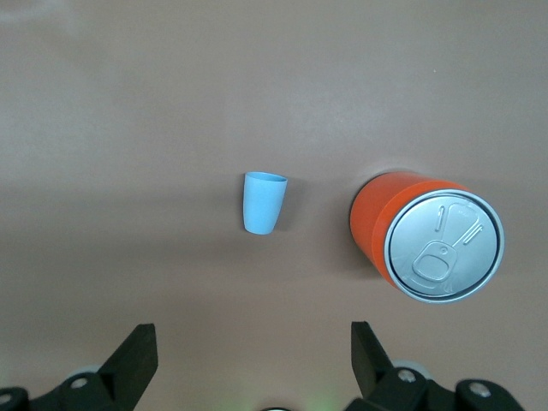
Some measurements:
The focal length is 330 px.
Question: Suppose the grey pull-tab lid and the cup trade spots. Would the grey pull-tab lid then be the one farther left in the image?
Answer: Yes.

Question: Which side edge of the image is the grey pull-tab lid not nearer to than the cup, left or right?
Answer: Left.

